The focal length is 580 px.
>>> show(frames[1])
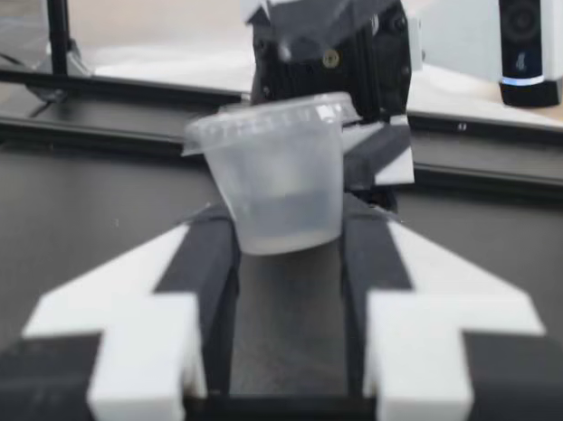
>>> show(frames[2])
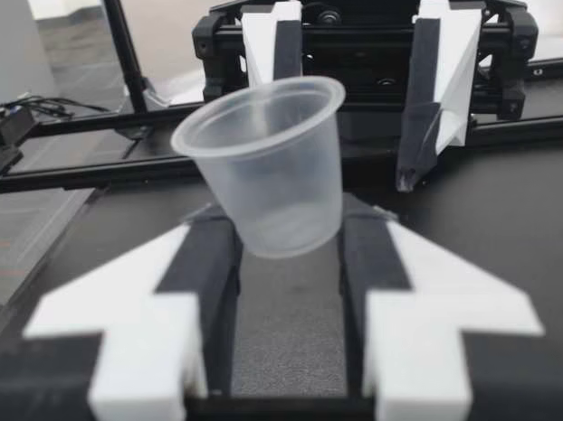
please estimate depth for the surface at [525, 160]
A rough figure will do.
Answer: Estimated at 55 cm.
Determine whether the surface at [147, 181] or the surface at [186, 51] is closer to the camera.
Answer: The nearer one is the surface at [147, 181].
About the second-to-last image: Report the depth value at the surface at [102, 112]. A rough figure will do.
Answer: It's roughly 70 cm from the lens.
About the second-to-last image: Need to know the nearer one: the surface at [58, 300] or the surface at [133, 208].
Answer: The surface at [58, 300] is in front.
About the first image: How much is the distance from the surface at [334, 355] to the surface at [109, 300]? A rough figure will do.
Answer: Roughly 31 cm in a straight line.
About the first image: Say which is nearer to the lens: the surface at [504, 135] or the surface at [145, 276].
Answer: The surface at [145, 276] is closest.
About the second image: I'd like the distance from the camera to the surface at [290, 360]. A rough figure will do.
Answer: Around 37 cm.
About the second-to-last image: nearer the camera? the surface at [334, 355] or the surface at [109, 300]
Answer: The surface at [109, 300], by the look of it.
